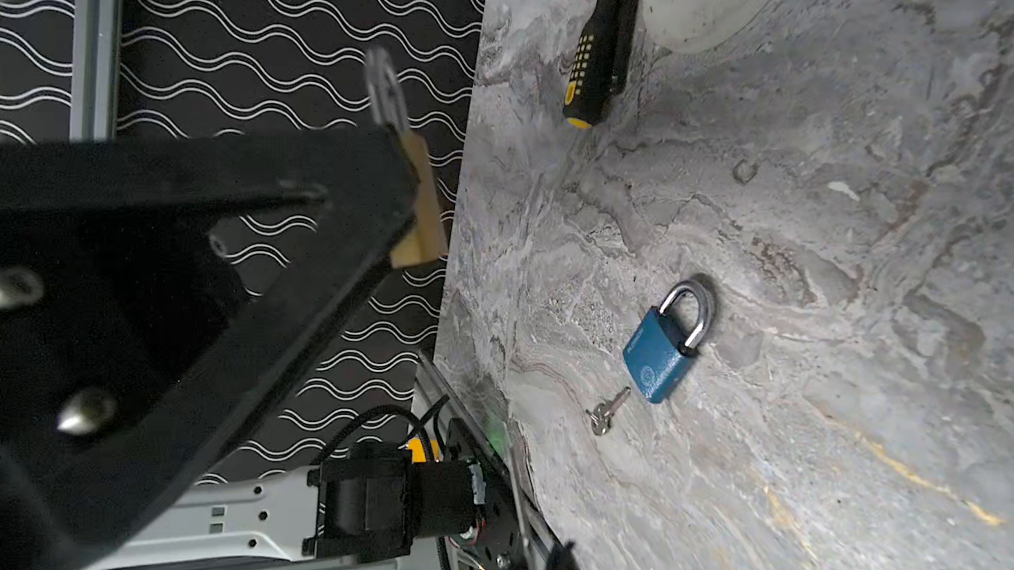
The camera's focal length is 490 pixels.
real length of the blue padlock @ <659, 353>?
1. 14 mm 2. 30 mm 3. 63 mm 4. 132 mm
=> 3
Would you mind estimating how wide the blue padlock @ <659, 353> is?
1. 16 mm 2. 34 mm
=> 2
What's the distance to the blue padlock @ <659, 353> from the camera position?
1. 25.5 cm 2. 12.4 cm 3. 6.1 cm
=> 1
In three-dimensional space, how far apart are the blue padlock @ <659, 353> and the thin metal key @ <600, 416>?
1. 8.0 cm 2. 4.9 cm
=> 1
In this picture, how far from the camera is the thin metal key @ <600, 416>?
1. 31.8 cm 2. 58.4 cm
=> 1
